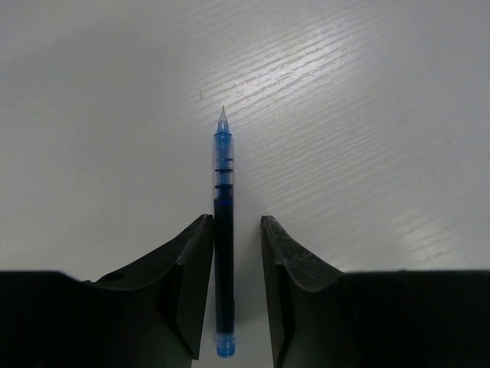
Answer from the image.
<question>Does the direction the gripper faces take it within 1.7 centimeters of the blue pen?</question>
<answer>No.</answer>
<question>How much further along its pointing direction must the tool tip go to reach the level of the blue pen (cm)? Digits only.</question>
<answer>3.0</answer>
